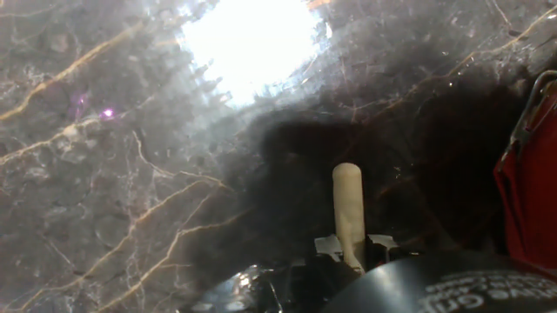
> Work out how far the surface at column 376, row 169 is from the camera's viewpoint. In meters, please. Number only.
0.208
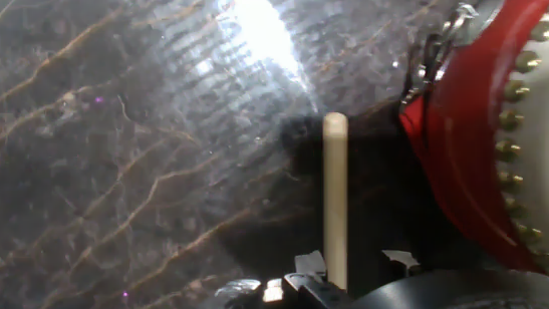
> Work out how far the surface at column 216, row 124 is from the camera's viewpoint. In meters, please. Number only.
0.264
